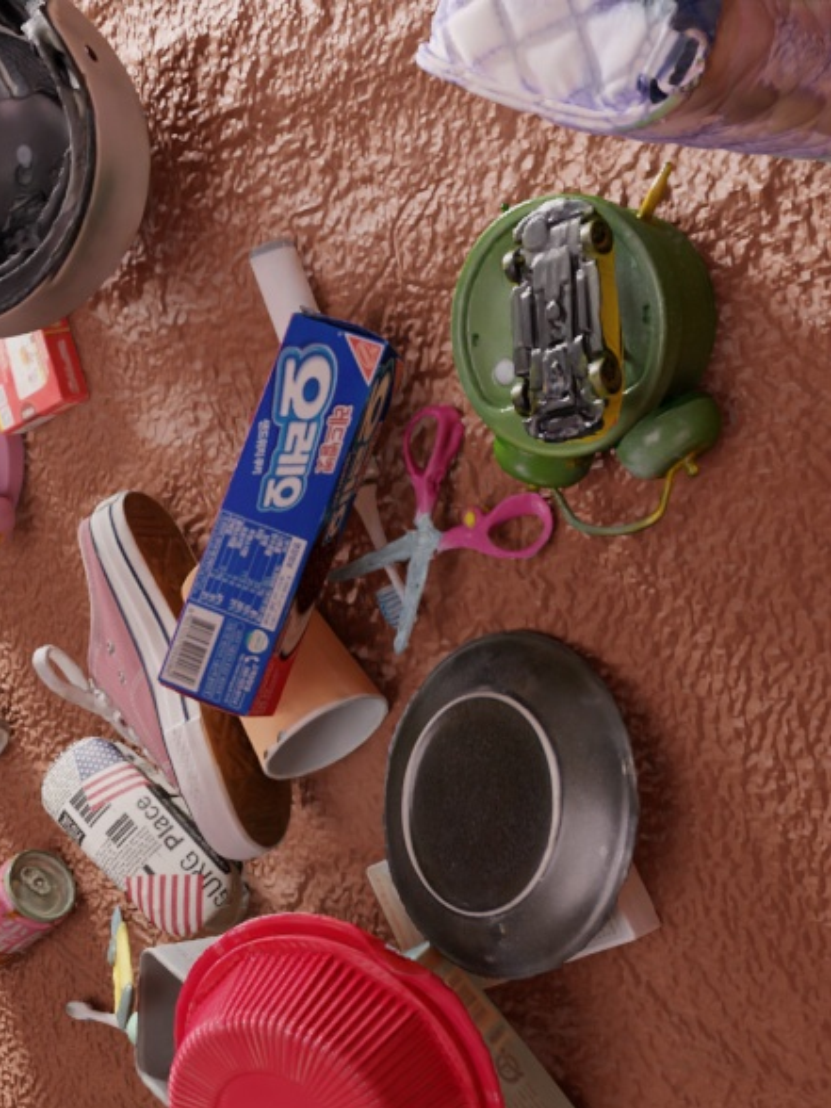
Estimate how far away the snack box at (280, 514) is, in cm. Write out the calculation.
Edges: (357, 325), (213, 707)
Actual size parallel to the image plane ≈ 21.3 cm
Size in pixels = sqrt((357 - 213)^2 + (707 - 325)^2) = 408 px
Focal length ≈ 1730 px
Distance from the camera = focal length * actual size / size in pixels = 1730 * 21.3 / 408 = 90.3 cm
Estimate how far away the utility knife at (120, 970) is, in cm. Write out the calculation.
Edges: (118, 906), (127, 1033)
Actual size parallel to the image plane ≈ 8.1 cm
Size in pixels = sqrt((127 - 118)^2 + (1033 - 906)^2) = 127 px
Distance from the camera = focal length * actual size / size in pixels = 1730 * 8.1 / 127 = 110.3 cm
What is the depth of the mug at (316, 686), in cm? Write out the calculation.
Edges: (255, 753), (364, 669)
Actual size parallel to the image plane ≈ 7.8 cm
Size in pixels = sqrt((364 - 255)^2 + (753 - 669)^2) = 138 px
Distance from the camera = focal length * actual size / size in pixels = 1730 * 7.8 / 138 = 97.8 cm
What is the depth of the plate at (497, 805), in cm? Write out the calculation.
Edges: (510, 631), (510, 981)
Actual size parallel to the image plane ≈ 17.8 cm
Size in pixels = 981 - 631 = 350 px
Distance from the camera = focal length * actual size / size in pixels = 1730 * 17.8 / 350 = 88.0 cm
